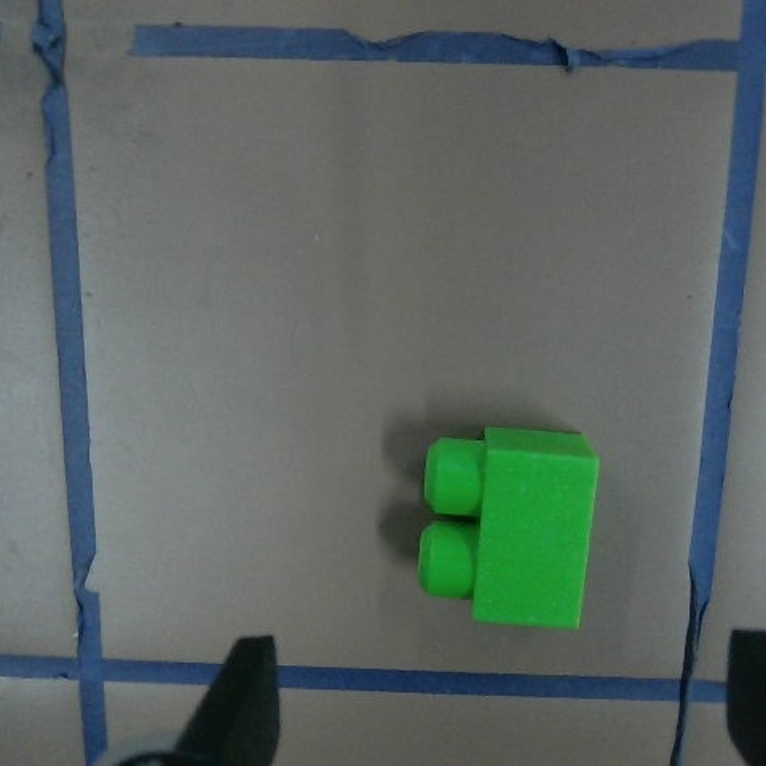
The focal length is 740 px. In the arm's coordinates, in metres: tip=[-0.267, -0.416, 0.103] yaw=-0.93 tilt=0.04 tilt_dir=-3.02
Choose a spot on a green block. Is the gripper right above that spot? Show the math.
Green block: pixel (516, 529)
Spot straight below the gripper: (484, 515)
Error right in the image: about 0.010 m
Error up in the image: about -0.005 m
Image right, in the arm's axes = (cos(yaw), sin(yaw)) = (cos(-0.93), sin(-0.93)) = (0.598, -0.802)
Image up, in the arm's axes = (-sin(yaw), cos(yaw)) = (0.802, 0.598)
Move = error right * image right + error up * image up = 0.010 * (0.598, -0.802) + (-0.005) * (0.802, 0.598) = (0.002, -0.011) m
Target = tip + move = (-0.267, -0.416) + (0.002, -0.011) = (-0.265, -0.427) m
Length of the move = sqrt(0.002^2 + (-0.011)^2) = 0.011 m
Lined up (within 0.02 m)? 0.011 < 0.02, so yes
